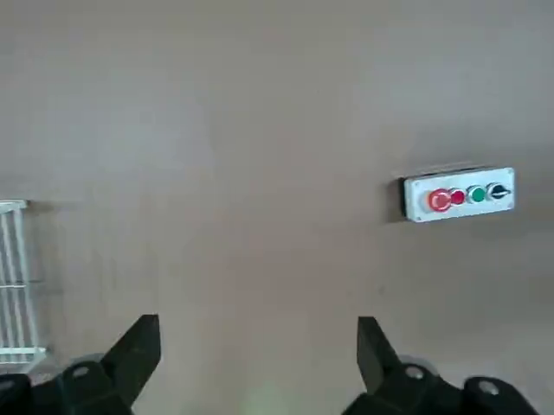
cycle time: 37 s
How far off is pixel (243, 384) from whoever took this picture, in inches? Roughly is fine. 27in
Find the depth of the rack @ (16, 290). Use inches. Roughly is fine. 25in
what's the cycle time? The cycle time is 37 s.
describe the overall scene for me The camera looks at a mostly bare, slightly shiny greyish-beige surface. A small panel of coloured controls sits on the right and a white barred rack is cut off by the left edge. The black gripper fingers show along the bottom with nothing between them.
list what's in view A control box with buttons and a knob, part of a white rack with bars, two black gripper fingers and a plain greyish surface.
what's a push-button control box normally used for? It's normally used to start, stop or switch the mode of a machine by hand.
